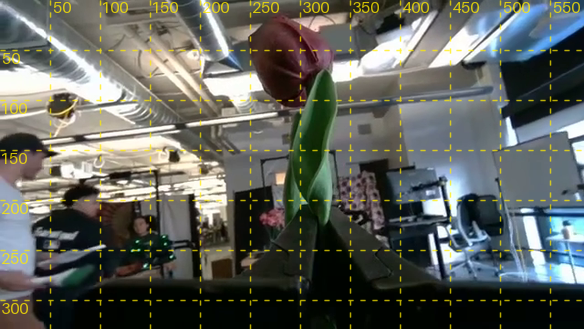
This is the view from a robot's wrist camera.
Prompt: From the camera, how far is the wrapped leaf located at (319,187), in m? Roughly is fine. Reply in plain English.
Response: It's roughly 0.1m from the lens.

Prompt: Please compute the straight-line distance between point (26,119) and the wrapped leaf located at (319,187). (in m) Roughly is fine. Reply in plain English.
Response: Best guess: 5.2m.

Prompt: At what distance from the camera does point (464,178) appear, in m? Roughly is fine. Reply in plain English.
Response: I'd estimate 3.9m.

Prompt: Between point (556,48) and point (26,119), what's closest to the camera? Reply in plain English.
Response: Point (556,48) is nearer the lens.

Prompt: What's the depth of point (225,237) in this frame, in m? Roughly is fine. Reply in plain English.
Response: Point (225,237) sits about 5.0m away.

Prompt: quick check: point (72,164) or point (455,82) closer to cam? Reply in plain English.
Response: Point (455,82), it seems.

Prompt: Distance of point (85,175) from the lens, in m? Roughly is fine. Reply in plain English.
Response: It's 4.4m away.

